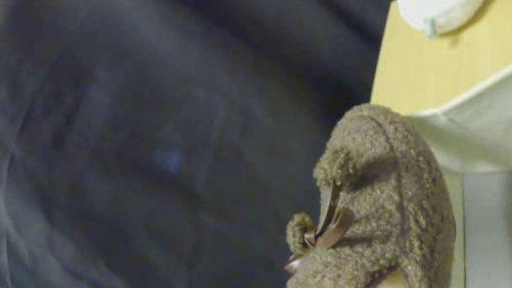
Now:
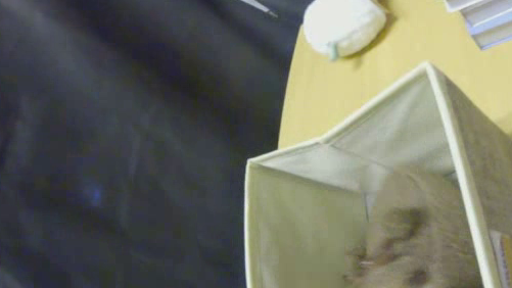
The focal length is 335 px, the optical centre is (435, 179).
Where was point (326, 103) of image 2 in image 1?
[422, 80]
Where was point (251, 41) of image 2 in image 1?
[341, 16]
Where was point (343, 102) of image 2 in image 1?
[440, 81]
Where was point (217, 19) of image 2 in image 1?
out of view
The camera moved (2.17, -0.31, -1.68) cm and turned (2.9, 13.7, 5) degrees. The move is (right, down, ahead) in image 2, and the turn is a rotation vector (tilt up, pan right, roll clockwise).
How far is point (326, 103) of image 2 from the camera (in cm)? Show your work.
Match in image 1: (422, 80)
Lens distortion: too large to triangulate
Depth ≈ 53.6 cm
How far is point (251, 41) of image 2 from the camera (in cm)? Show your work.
Match in image 1: (341, 16)
Lens distortion: too large to triangulate
Depth ≈ 67.3 cm
